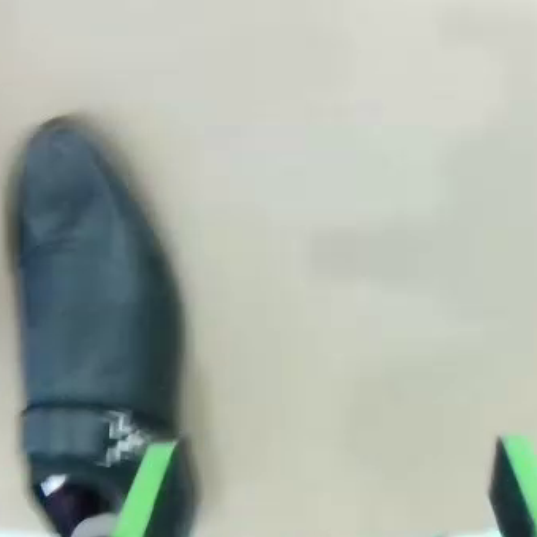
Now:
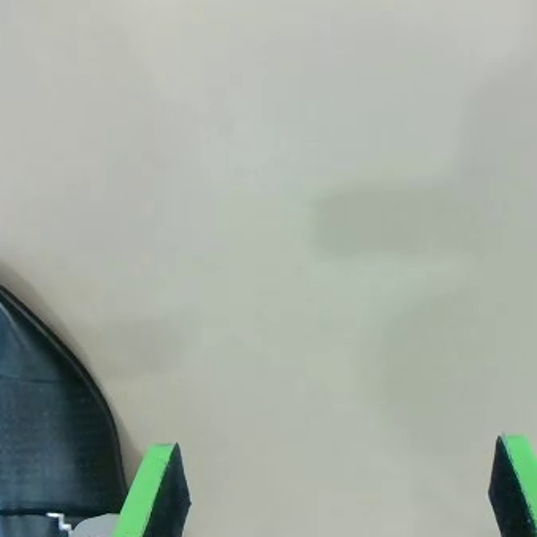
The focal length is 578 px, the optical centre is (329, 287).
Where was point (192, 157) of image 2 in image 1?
[346, 56]
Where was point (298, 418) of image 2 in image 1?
[385, 346]
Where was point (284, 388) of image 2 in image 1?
[379, 310]
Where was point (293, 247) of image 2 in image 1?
[426, 164]
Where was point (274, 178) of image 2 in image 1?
[424, 92]
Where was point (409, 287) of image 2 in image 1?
[524, 224]
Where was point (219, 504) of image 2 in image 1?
[270, 436]
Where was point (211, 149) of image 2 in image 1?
[367, 52]
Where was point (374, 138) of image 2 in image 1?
[522, 77]
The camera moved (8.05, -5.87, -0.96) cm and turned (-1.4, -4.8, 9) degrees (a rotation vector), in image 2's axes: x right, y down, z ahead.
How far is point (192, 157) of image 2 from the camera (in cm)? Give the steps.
In image 1: (346, 56)
Lens distortion: too large to triangulate
Estimated depth ≈ 27.7 cm
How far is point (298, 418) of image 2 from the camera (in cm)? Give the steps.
In image 1: (385, 346)
Lens distortion: small
Without the rotation = (385, 346) rotated by (1.4, 4.8, -9) degrees = (442, 319)
Shift in x = 442 − 298 = 144 px
Pixels from centre = 442 − 329 = 113 px
Depth = (focal length × move right − pixels from centre × move ahead) ÷ shift = (578 × 8.05 − 113 × (-0.96)) ÷ 144 = (4652.9 − (-108.48)) ÷ 144 = 4761.38 ÷ 144 = 33.1 cm
